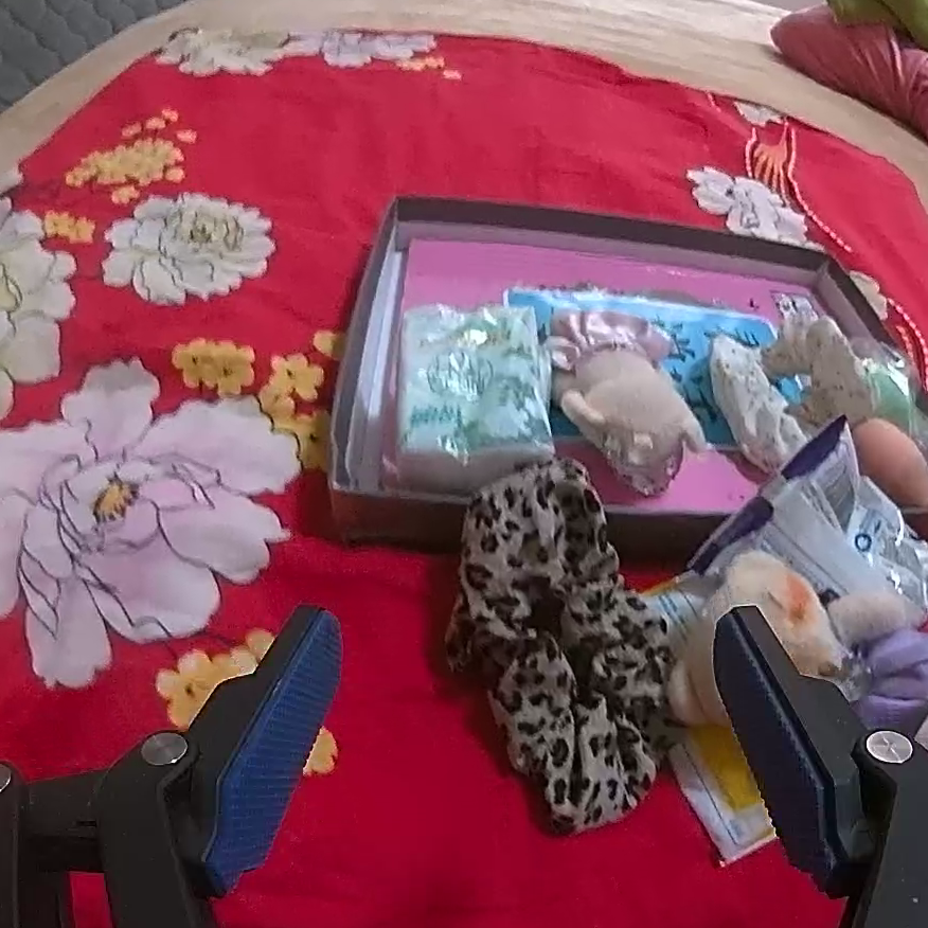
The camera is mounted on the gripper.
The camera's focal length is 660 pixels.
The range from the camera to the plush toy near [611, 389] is 268 millimetres.
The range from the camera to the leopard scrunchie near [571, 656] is 215 millimetres.
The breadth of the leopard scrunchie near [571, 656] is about 61 millimetres.
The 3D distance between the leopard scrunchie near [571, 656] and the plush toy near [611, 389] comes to 110 millimetres.
